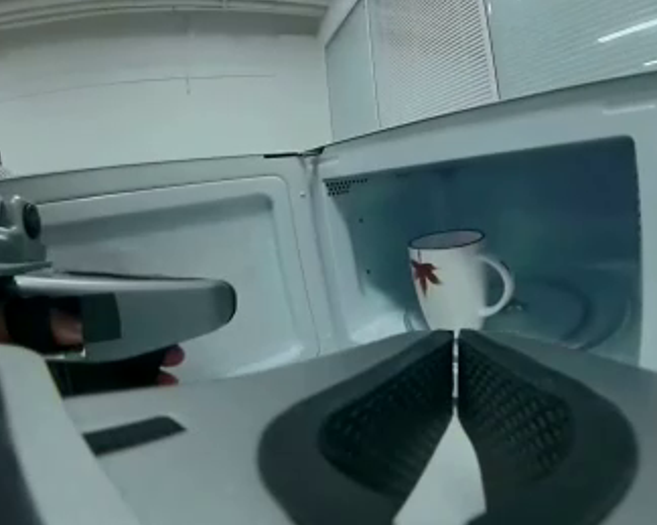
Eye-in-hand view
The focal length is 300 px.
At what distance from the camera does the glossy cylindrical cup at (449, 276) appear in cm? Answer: 25.7
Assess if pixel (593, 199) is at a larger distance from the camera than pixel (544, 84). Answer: No.
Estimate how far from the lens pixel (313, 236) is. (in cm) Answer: 32.9
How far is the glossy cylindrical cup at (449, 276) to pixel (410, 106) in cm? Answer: 154.8
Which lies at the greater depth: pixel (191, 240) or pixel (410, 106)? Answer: pixel (410, 106)
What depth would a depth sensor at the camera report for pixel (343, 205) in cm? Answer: 33.9
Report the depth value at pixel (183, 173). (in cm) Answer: 26.7
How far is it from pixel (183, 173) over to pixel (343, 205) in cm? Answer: 16.0
